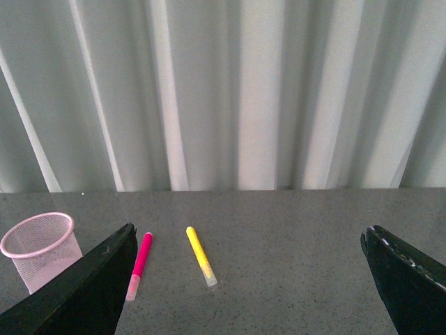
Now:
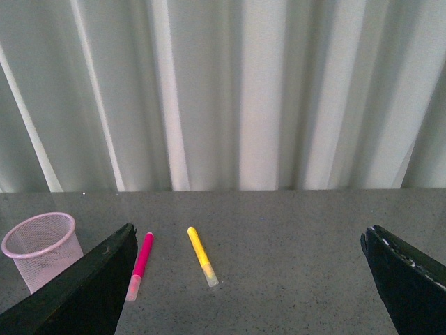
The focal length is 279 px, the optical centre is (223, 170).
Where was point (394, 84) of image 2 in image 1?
[392, 84]
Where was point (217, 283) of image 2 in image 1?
[215, 282]
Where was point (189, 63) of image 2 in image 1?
[187, 64]
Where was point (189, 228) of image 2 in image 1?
[188, 228]
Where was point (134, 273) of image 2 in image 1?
[133, 273]
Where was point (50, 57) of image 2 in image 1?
[49, 58]
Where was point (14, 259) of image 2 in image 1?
[13, 259]
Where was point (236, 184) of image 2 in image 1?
[235, 184]
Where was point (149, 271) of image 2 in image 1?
[148, 271]
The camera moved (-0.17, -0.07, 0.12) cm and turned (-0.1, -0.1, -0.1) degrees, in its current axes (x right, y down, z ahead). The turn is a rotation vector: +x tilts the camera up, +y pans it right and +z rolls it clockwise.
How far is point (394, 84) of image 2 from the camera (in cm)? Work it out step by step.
In image 1: (392, 84)
Lens distortion: small
With the camera's turn undone = (392, 84) rotated by (0.1, 0.1, 0.1) degrees = (393, 84)
Disparity in x = 393 - 394 = -1 px, too small to triangulate
Depth by eye ~ 55.8 cm
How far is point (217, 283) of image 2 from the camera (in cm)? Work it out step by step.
In image 1: (215, 282)
Lens distortion: small
With the camera's turn undone = (215, 282) rotated by (0.1, 0.1, 0.1) degrees = (215, 281)
Disparity in x = 215 - 217 = -2 px, too small to triangulate
Depth by eye ~ 42.3 cm
